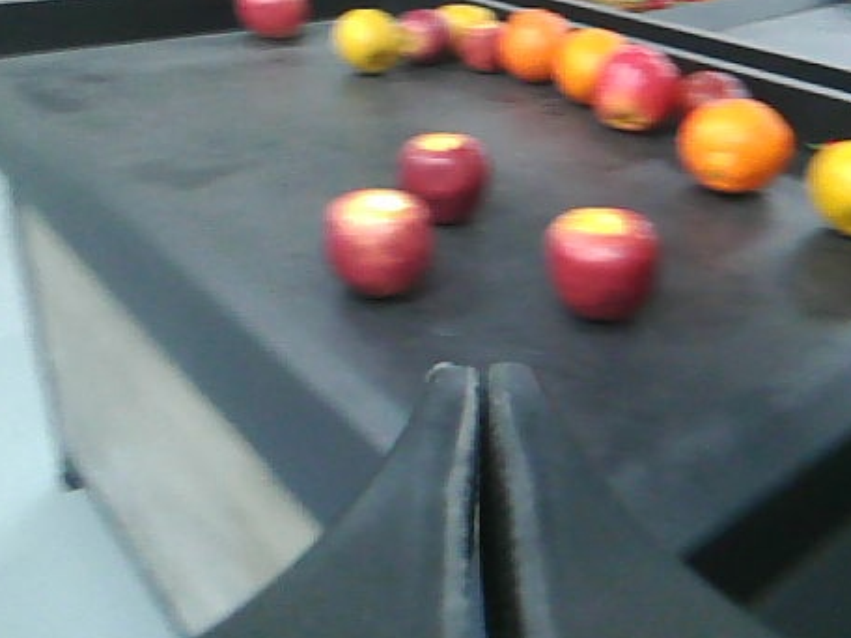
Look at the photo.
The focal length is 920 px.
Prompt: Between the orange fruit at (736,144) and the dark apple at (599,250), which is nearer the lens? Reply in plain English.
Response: Between the dark apple at (599,250) and the orange fruit at (736,144), the lens is nearest to the dark apple.

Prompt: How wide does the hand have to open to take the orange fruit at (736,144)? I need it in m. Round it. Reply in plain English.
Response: The breadth of the orange fruit at (736,144) is about 0.11 meters.

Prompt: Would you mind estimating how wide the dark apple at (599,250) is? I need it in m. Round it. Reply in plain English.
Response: The real width of the dark apple at (599,250) is roughly 0.08 meters.

